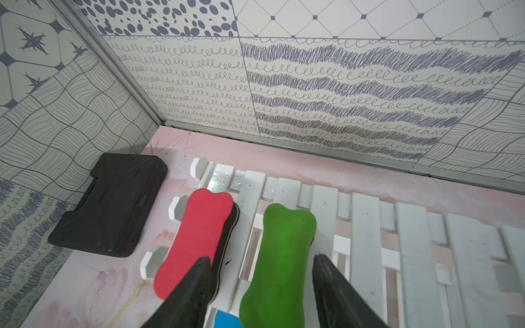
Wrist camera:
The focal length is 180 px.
Which is closer to the gripper's jaws: the red eraser at x=198, y=238, or the green eraser at x=281, y=255?
(A) the red eraser
(B) the green eraser
=> (B) the green eraser
